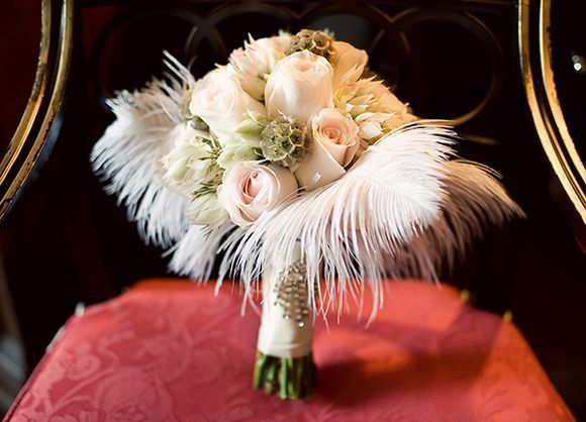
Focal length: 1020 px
Q: Which sits further from the lens, the white rose at (328, 149) or pixel (226, 354)?
A: pixel (226, 354)
Q: In this picture, how far from the camera is the bridal bouquet at (292, 184), in mm? Just the number.
A: 771
Q: In three-dimensional space, how far apart are the bridal bouquet at (292, 184) and the white rose at (328, 149), in mm? Just the number.
A: 41
Q: From the camera's viewpoint, is the bouquet handle at (285, 333) closer in than the feather plume at (353, 215)?
A: no
